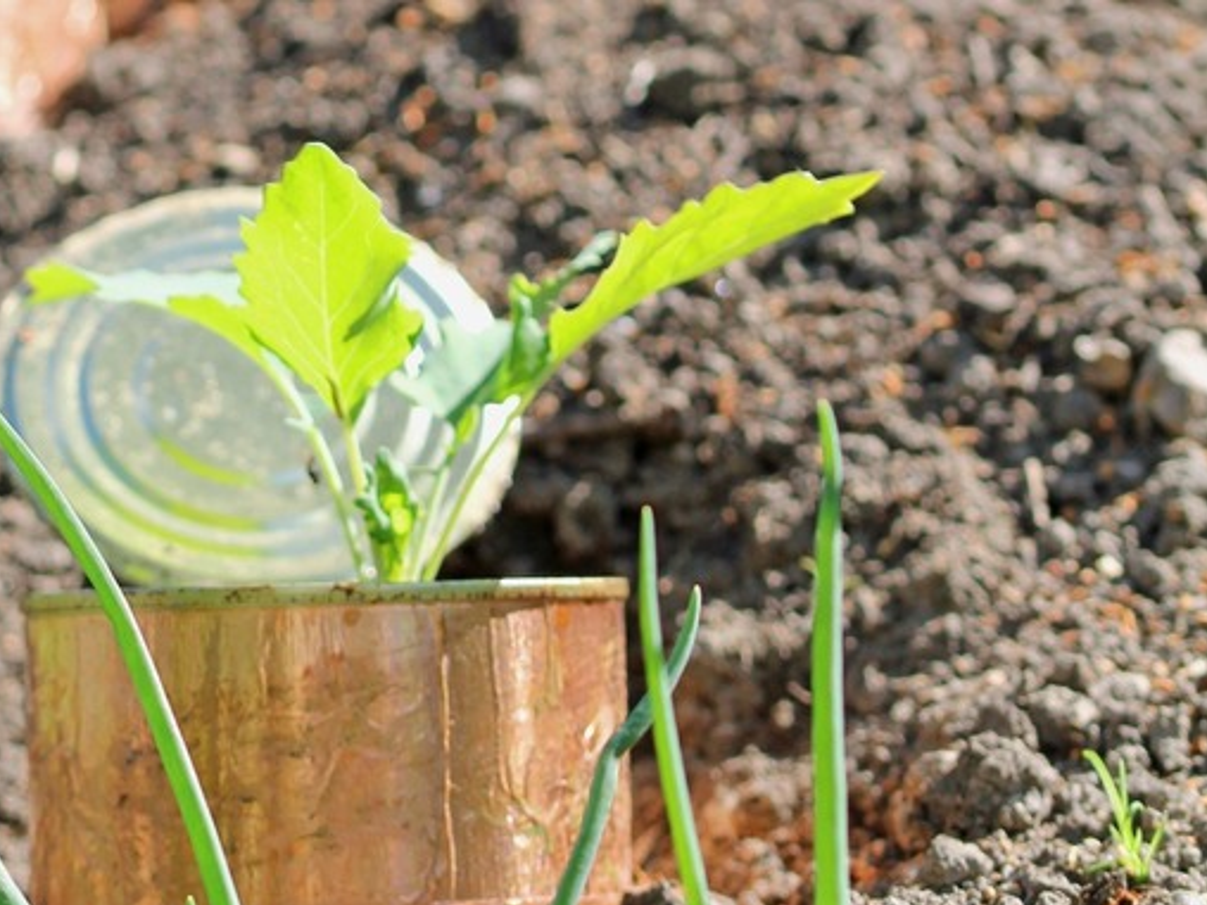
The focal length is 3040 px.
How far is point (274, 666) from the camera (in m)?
0.488
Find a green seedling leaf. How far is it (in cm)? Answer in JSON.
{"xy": [704, 245], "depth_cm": 47.5}
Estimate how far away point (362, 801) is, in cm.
48.6
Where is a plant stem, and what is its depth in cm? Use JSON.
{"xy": [321, 462], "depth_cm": 51.4}
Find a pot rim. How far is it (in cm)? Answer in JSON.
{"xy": [350, 592], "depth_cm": 48.5}
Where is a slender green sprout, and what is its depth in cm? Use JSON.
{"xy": [1125, 823], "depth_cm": 49.6}
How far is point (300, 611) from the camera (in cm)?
48.7
